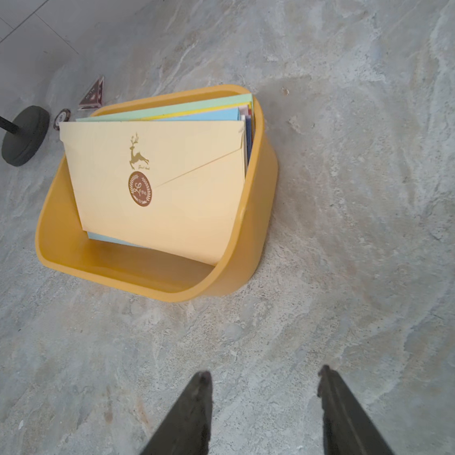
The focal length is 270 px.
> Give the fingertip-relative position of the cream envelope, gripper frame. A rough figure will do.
9 cm left, 2 cm up, 17 cm forward
